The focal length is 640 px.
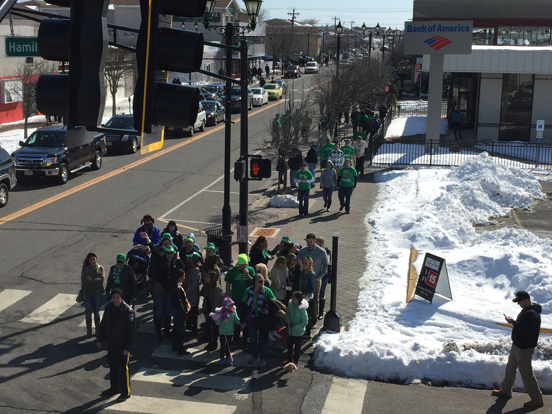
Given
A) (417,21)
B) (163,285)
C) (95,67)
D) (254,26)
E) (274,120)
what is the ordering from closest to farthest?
(95,67) < (163,285) < (254,26) < (274,120) < (417,21)

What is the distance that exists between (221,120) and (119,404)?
30182 millimetres

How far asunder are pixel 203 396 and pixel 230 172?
16067 millimetres

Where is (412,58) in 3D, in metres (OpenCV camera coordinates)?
(13.75, -14.94, 64.81)

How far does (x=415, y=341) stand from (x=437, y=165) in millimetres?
16154

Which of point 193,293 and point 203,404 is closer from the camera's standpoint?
point 203,404

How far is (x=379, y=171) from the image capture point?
2436 centimetres

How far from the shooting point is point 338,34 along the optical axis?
33.8 meters

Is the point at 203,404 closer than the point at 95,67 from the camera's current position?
No

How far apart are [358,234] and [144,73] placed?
478 inches

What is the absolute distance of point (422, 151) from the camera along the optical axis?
27125 mm

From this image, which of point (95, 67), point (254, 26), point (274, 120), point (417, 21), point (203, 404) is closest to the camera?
point (95, 67)

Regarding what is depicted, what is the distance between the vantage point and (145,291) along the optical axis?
1259 cm

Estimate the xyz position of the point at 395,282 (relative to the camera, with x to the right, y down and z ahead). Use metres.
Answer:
(2.34, 1.48, 12.59)

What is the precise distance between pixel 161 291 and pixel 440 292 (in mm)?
4902

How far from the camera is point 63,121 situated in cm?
3061

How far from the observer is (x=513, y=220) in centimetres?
1766

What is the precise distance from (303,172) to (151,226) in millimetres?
5707

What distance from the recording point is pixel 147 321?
440 inches

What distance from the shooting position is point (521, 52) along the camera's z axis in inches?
1137

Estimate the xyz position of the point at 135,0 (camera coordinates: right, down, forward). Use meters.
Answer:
(-15.07, -22.06, 68.88)

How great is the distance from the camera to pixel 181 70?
15.4ft

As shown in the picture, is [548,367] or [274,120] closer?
[548,367]
